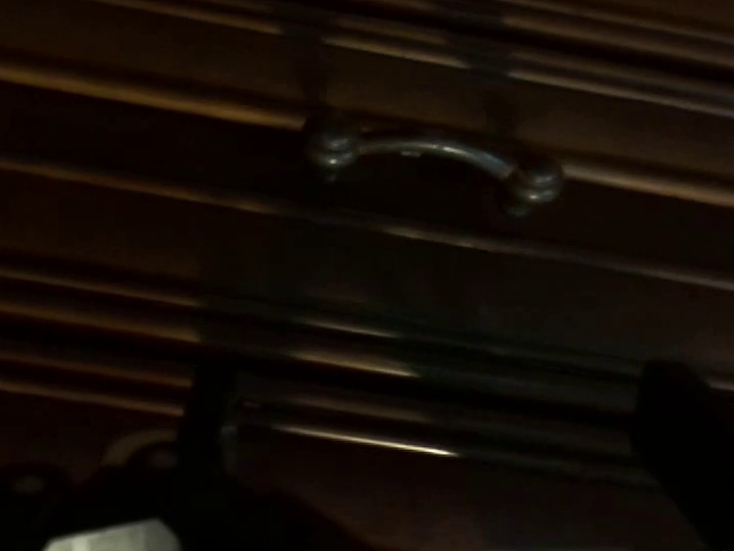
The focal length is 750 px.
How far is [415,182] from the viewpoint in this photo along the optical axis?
29.3 centimetres

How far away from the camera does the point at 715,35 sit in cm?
35.6

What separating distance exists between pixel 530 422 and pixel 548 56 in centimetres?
16.3

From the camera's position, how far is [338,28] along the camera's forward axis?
317 millimetres

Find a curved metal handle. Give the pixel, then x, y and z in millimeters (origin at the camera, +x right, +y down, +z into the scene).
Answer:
(434, 149), at (25, -47, 286)

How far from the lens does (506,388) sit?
25.8 cm

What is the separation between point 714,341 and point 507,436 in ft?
0.294

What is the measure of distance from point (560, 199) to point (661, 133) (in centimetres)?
5.9

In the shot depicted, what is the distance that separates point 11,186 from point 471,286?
167 mm

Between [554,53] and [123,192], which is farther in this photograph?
[554,53]

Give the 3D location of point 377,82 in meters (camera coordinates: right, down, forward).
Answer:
(0.004, -0.078, 0.308)

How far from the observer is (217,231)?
262mm

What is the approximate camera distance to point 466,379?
25.6cm

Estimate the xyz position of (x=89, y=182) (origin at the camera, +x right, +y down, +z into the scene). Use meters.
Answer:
(-0.100, -0.034, 0.261)

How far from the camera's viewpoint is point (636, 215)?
307 millimetres

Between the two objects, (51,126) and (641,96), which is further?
(641,96)

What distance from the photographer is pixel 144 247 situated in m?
0.253
